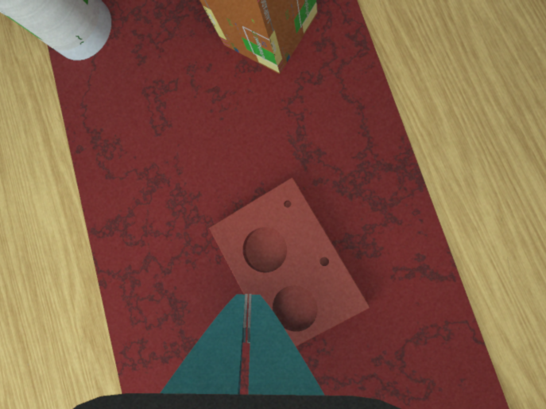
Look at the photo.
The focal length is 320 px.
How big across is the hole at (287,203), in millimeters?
5

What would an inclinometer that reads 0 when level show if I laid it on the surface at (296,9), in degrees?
90

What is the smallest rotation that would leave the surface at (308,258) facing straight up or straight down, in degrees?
0

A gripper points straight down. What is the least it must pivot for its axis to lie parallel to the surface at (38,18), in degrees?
0

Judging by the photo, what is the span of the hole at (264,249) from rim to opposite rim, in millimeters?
32

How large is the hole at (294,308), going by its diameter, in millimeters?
31

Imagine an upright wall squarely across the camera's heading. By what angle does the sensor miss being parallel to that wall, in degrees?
78

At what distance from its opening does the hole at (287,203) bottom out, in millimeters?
5

